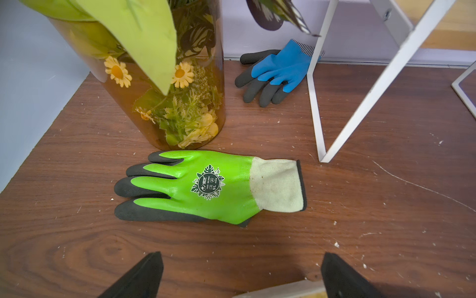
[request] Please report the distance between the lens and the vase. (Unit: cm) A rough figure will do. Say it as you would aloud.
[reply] Twenty-one centimetres.
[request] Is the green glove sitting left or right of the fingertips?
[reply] Left.
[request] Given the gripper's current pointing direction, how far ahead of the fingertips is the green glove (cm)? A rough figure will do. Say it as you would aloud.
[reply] Eleven centimetres.
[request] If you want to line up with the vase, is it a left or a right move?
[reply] Left.
